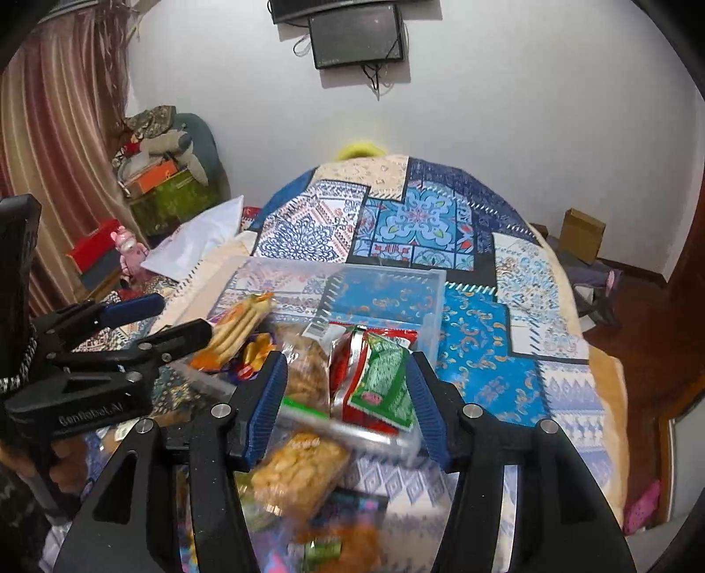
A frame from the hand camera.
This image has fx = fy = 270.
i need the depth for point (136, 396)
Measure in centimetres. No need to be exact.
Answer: around 8 cm
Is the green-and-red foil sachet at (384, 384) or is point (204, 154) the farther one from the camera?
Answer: point (204, 154)
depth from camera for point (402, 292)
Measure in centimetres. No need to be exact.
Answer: around 33 cm
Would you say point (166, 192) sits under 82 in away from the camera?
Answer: yes
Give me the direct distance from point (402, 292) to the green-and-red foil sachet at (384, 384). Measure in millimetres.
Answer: around 159 mm
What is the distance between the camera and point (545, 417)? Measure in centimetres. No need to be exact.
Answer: around 18 cm
